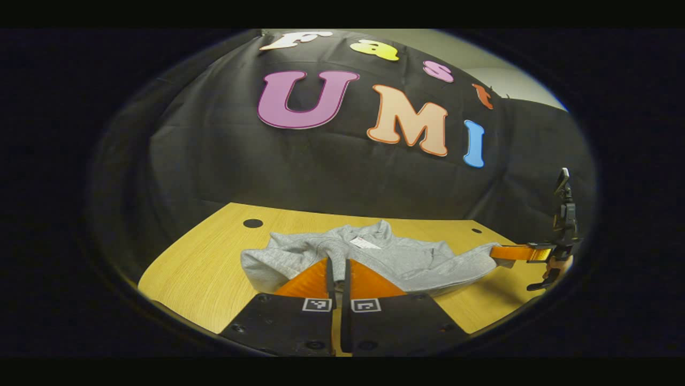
Input: Between the spot at [469, 193] and the spot at [231, 247], which is further from where the shot was taken?
Output: the spot at [469, 193]
Input: Which is closer: the spot at [268, 228], the spot at [429, 188]?
Output: the spot at [268, 228]
Input: From the camera, how far is the spot at [222, 274]?
Output: approximately 228 millimetres
Input: For this photo, is the spot at [312, 72] or the spot at [231, 260] closer to the camera?
Output: the spot at [231, 260]
Input: How far does the spot at [469, 193] sit from the spot at [231, 260]?
Output: approximately 959 millimetres
Input: Measure how far the spot at [429, 188] and the spot at [312, 72] are from each other.
Output: approximately 627 millimetres
Input: Can you measure the spot at [231, 247] to the spot at [222, 274]?
Output: approximately 98 millimetres
